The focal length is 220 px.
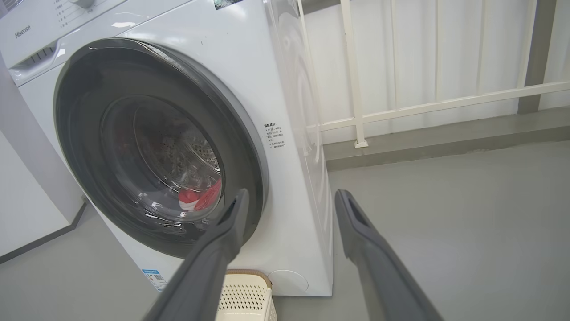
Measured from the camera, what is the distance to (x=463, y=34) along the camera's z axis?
1.010 meters

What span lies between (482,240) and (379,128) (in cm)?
87.9

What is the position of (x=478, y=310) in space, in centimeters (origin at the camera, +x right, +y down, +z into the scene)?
(44.8, 30.8, 47.6)

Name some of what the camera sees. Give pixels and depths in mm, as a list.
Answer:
- white railing (356,88): 1190 mm

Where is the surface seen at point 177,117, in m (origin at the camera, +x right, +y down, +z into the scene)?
(-0.229, -0.128, 0.474)

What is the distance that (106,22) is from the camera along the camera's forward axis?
0.364 metres

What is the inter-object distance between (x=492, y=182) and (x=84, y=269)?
6.179ft

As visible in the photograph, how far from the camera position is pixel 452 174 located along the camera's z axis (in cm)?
95.9

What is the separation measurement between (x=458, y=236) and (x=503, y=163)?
55.2cm

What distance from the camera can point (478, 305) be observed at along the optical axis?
485mm

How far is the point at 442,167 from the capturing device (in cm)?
103.3

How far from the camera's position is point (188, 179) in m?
0.590

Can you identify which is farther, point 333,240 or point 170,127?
point 333,240

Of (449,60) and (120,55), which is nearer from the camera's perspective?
(120,55)

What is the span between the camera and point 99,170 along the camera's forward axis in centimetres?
51.8

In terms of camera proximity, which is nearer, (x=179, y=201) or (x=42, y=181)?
(x=179, y=201)

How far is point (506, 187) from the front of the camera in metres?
0.792

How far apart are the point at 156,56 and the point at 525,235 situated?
100.8 cm
